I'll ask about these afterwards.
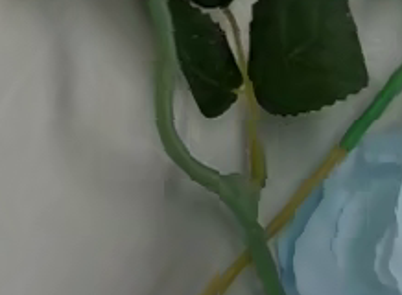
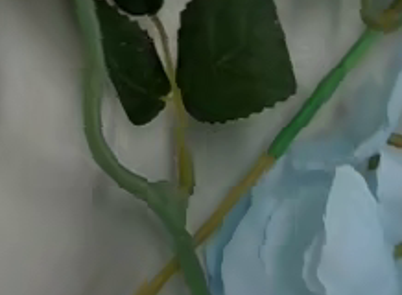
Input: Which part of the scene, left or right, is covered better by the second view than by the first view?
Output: right
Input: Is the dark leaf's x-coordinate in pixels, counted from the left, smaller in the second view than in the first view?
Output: yes
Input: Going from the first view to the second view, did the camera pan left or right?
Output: right
